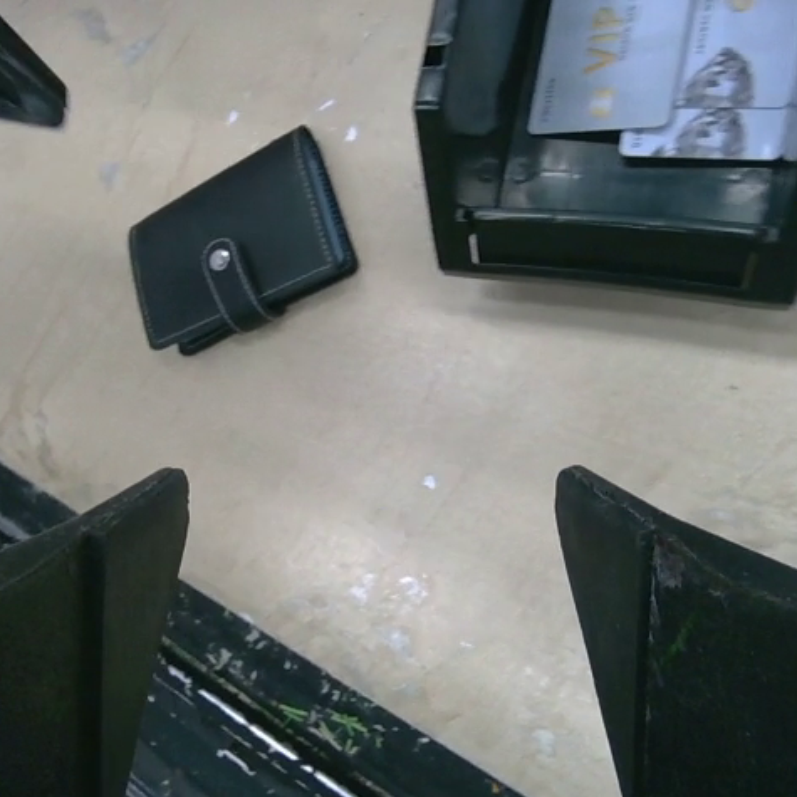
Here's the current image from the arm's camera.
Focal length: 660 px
how far to the black card holder seen at column 254, row 239 from the fingertips
Approximately 18.4 centimetres.
What is the remaining forward travel for the fingers to reach the silvery card seen at column 611, row 59?
Approximately 18.1 centimetres.
Tell me the sideways distance I'd have to cover to line up with the silvery card seen at column 611, row 59.
9.2 centimetres right.
